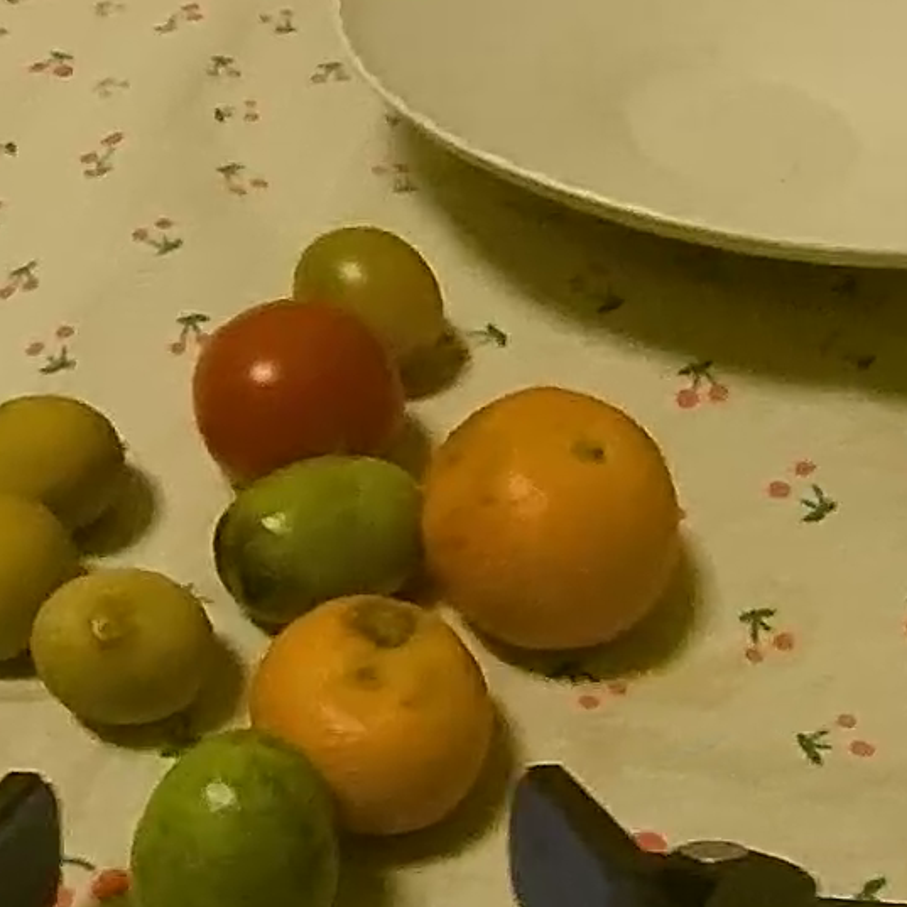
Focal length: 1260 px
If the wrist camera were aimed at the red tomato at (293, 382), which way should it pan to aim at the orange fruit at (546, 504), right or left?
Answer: right
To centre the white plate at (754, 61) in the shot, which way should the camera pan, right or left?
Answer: right
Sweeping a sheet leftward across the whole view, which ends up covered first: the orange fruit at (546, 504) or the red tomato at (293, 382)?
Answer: the orange fruit
